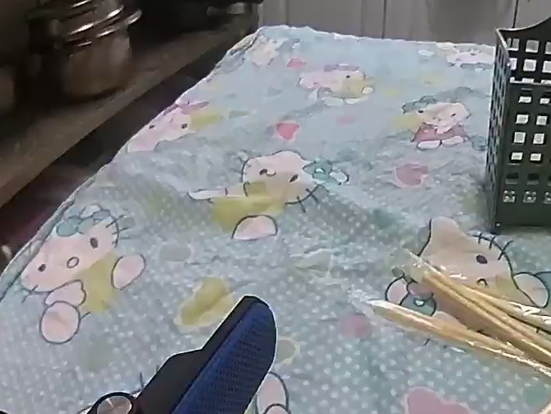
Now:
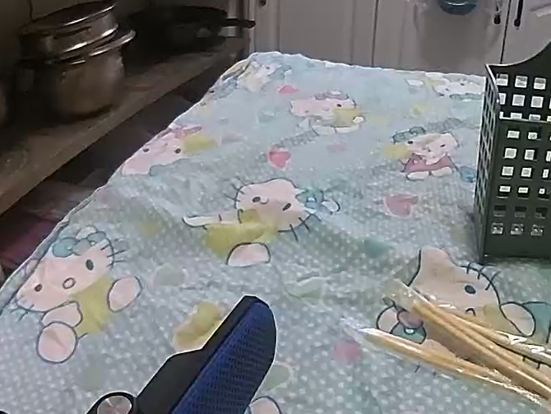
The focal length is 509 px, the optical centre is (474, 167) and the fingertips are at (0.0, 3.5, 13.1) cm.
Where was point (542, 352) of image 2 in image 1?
out of view
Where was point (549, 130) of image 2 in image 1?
out of view
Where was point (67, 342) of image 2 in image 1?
[71, 322]
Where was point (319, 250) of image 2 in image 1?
[327, 222]
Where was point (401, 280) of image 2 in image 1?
[411, 250]
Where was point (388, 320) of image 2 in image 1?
[397, 292]
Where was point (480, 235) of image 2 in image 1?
[492, 204]
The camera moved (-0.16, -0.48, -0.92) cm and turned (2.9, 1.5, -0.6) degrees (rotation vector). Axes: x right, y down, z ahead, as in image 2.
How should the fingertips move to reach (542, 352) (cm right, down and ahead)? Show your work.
Match in image 1: out of view, so can't triangulate
Depth ≈ 26.9 cm
Right of the camera ≈ 3.8 cm
Down from the camera ≈ 10.3 cm
Offset = (right, down, depth) - fingertips = (3.8, 10.3, 26.9) - (0.0, 3.5, 13.1) = (3.8, 6.8, 13.8) cm
Would the fingertips close on that exact spot? no
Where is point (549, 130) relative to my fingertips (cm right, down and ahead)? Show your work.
Match in image 1: out of view, so can't triangulate
Depth ≈ 31.1 cm
Right of the camera = (x - centre x) × depth / focal length = (549 - 474) × 31.1 / 509 = 4.6 cm
Down from the camera = (y - centre y) × depth / focal length = (130 - 167) × 31.1 / 509 = -2.3 cm
Offset = (right, down, depth) - fingertips = (4.6, -2.3, 31.1) - (0.0, 3.5, 13.1) = (4.6, -5.8, 18.0) cm
Would the fingertips close on that exact spot? no
